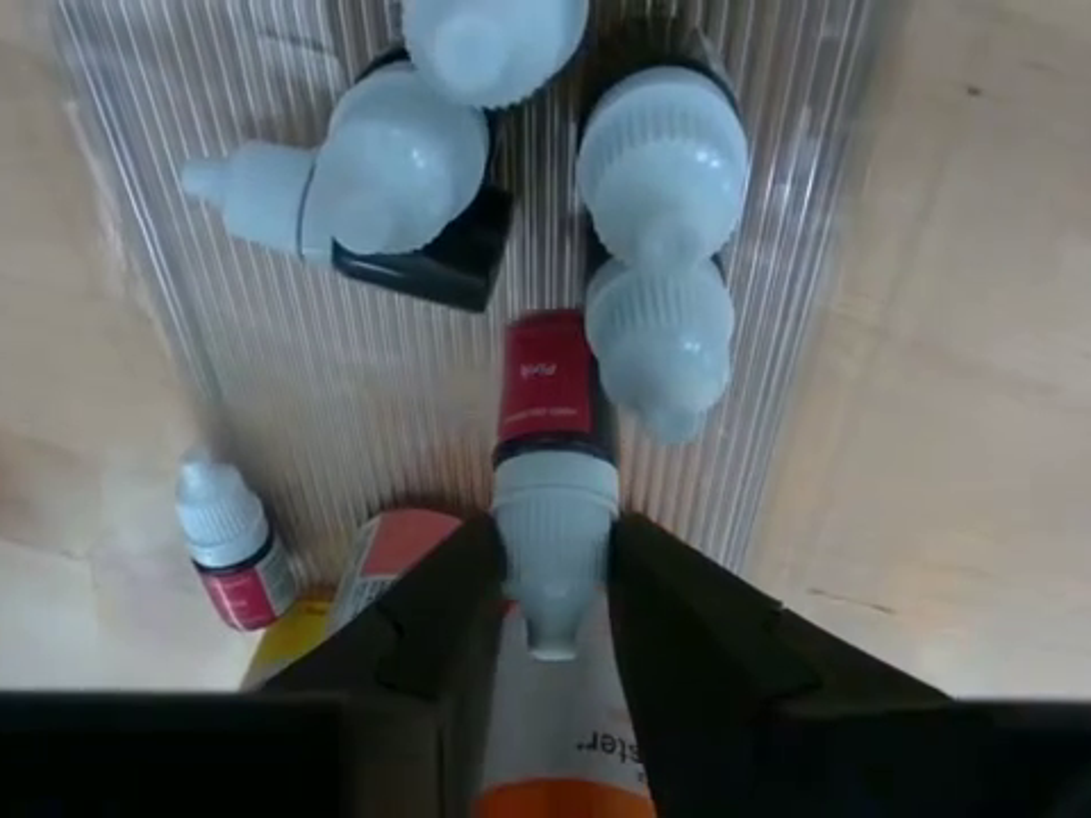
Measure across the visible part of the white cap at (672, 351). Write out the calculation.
Physical size ≈ 1.7 cm
Opposite edges: (595, 350), (731, 353)
Size in pixels = √((731 - 595)² + (353 - 350)²) = 136 px
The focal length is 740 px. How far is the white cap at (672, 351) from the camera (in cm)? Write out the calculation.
Distance from the camera = focal length · physical size / size in pixels = 740 · 1.7 / 136 = 9.2 cm
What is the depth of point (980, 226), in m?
0.113
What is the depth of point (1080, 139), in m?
0.103
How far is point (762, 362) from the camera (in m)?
0.133
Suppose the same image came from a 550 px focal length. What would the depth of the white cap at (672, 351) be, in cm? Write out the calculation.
Distance from the camera = focal length · physical size / size in pixels = 550 · 1.7 / 136 = 6.9 cm
